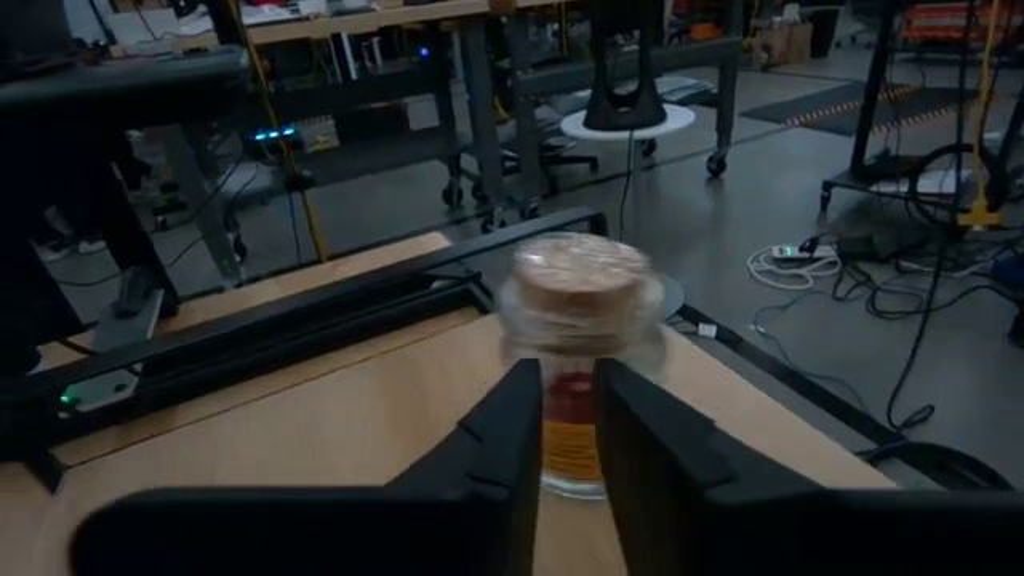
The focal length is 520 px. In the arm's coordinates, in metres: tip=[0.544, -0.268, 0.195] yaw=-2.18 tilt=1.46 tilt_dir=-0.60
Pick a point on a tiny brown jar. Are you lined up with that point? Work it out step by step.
Tiny brown jar: pixel (580, 288)
Spot straight below the gripper: (567, 379)
Error right in the picture ≈ 0.004 m
Error up in the picture ≈ 0.004 m
Picture right, in the arm's axes = (cos(yaw), sin(yaw)) = (cos(-2.18), sin(-2.18)) = (-0.572, -0.820)
Picture up, in the arm's axes = (-sin(yaw), cos(yaw)) = (0.820, -0.572)
Move = error right × picture right + error up × picture up = 0.004 × (-0.572, -0.820) + 0.004 × (0.820, -0.572) = (0.001, -0.006) m
Goal = tip + move = (0.544, -0.268) + (0.001, -0.006) = (0.545, -0.274) m
Length of the move = √(0.001² + (-0.006)²) = 0.006 m
Lined up (within 0.02 m)? 0.006 < 0.02, so yes
